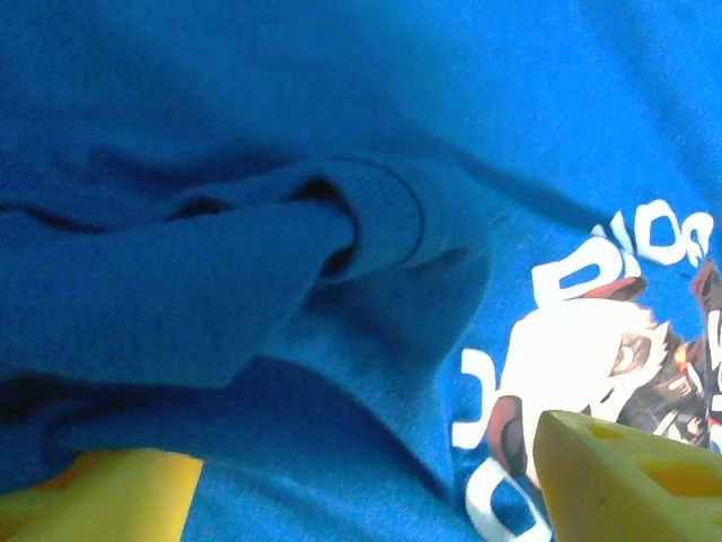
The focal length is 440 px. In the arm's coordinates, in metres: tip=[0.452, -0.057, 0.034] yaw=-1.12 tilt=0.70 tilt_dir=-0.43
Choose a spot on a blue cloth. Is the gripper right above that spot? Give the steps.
Blue cloth: pixel (463, 149)
Going straight down, the gripper lands at: (324, 404)
Gap right in the picture: about 0.043 m
Gap up in the picture: about 0.067 m
Picture right, in the arm's axes = (cos(yaw), sin(yaw)) = (cos(-1.12), sin(-1.12)) = (0.436, -0.900)
Picture up, in the arm's axes = (-sin(yaw), cos(yaw)) = (0.900, 0.436)
Move = gap right * picture right + gap up * picture up = 0.043 * (0.436, -0.900) + 0.067 * (0.900, 0.436) = (0.079, -0.009) m
Target = tip + move = (0.452, -0.057) + (0.079, -0.009) = (0.531, -0.066) m
Length of the move = sqrt(0.079^2 + (-0.009)^2) = 0.080 m
Lined up (within 0.02 m)? 0.080 >= 0.02, so no
